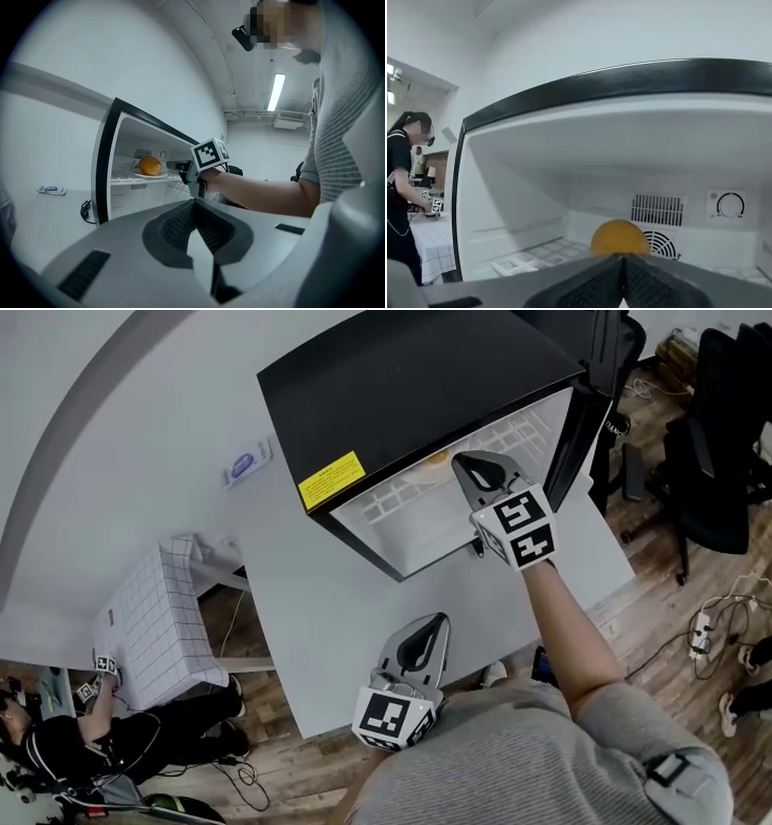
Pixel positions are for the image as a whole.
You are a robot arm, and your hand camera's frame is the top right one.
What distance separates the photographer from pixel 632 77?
0.076 meters

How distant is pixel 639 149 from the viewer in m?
0.129

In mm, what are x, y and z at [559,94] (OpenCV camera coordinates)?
(-13, -37, 99)

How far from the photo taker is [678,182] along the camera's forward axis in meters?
0.221

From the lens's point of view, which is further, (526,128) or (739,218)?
(739,218)

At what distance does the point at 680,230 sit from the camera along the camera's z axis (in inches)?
7.86

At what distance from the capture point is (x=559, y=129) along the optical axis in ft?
0.369

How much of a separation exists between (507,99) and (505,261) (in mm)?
199

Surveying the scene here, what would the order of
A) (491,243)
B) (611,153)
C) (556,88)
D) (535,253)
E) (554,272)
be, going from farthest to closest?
(535,253) > (491,243) > (611,153) > (556,88) > (554,272)

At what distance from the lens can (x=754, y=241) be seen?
0.124 m

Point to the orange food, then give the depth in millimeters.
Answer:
(619, 237), 143 millimeters

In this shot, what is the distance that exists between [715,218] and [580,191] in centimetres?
25.1

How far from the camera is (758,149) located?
0.064 meters

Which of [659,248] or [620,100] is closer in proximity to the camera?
[620,100]

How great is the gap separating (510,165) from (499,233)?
93 millimetres

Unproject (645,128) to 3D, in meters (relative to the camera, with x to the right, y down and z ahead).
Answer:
(0.039, -0.016, 0.090)

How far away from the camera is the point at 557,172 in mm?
304

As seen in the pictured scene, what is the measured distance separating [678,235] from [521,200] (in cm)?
25.1
